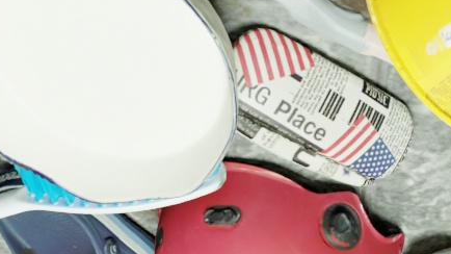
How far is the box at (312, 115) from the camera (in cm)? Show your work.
Endpoints: (233, 47), (408, 145)
Actual size ≈ 14.7 cm
Apparent size = √((408 - 233)² + (145 - 47)²) = 201 px
Focal length ≈ 950 px
Distance = focal length · actual size / apparent size = 950 · 14.7 / 201 = 69.5 cm
